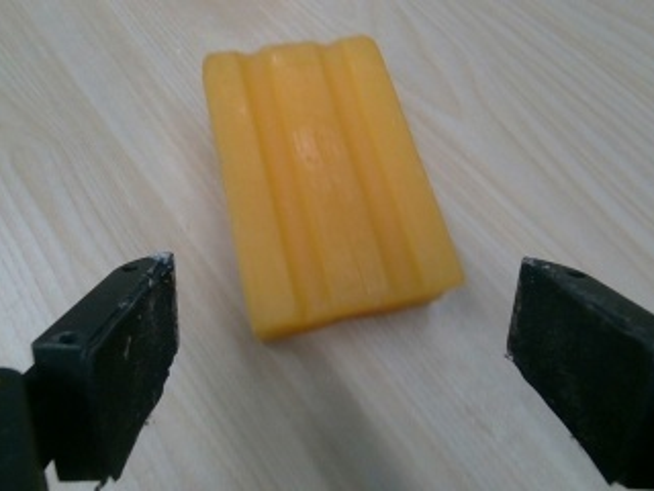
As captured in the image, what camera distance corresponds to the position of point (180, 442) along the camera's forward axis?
0.147 metres

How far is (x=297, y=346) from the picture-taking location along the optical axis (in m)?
0.163

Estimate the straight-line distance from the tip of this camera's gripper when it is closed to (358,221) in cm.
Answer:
4.2

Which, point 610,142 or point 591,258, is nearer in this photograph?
point 591,258

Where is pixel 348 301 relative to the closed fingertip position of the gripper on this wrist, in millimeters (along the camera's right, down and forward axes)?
(5, 11, 30)

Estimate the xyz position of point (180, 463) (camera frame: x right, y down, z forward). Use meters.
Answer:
(-0.049, 0.073, 0.145)

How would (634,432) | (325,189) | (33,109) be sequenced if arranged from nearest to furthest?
(634,432), (325,189), (33,109)

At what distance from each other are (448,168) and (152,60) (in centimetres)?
14.3

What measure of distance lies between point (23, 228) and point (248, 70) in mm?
106

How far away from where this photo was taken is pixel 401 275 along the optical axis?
14.8 cm

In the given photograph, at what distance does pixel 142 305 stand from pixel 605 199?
0.206 m

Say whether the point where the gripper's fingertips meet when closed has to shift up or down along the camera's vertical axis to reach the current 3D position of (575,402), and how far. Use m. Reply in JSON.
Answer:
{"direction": "down", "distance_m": 0.021}

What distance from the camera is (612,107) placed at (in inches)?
8.85

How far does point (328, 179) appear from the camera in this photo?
0.155 m

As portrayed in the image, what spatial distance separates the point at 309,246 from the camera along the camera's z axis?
0.146 m

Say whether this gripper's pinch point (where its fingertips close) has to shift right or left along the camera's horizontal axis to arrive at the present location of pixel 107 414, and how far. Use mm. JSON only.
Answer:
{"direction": "left", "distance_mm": 35}

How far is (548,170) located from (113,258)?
0.624 ft

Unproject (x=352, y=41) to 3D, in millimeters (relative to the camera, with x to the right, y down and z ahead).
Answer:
(10, -81, 177)

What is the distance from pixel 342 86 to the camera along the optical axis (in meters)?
0.170

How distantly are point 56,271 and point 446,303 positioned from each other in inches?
5.90

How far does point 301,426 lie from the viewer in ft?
0.506

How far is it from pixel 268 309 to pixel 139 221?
0.233ft

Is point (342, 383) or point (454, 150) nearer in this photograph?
point (342, 383)

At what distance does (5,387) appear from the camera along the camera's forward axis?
5.8 cm

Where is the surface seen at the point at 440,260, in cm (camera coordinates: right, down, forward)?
(3.8, 0.5, 15.1)

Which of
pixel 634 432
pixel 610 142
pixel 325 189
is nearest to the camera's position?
pixel 634 432

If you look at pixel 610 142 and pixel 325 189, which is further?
pixel 610 142
